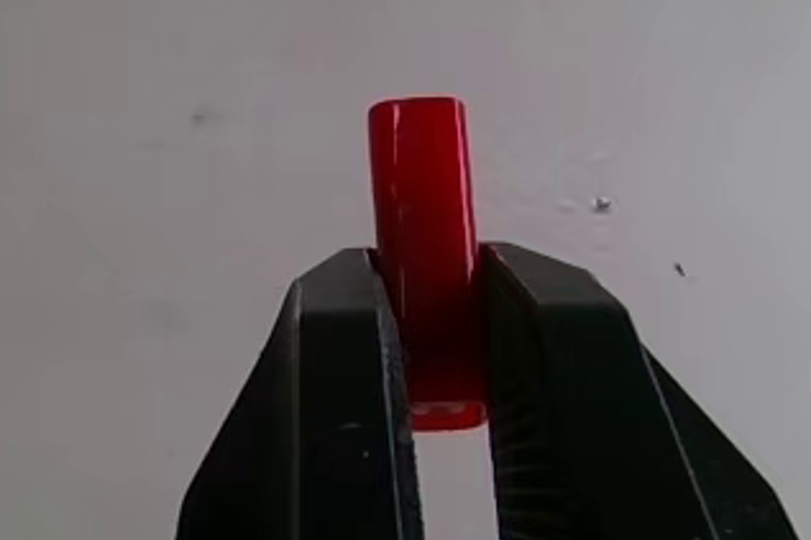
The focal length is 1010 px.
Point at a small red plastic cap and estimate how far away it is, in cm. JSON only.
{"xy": [420, 134], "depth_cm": 10.4}
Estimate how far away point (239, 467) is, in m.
0.068
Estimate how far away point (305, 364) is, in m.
0.073
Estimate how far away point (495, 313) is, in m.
0.091
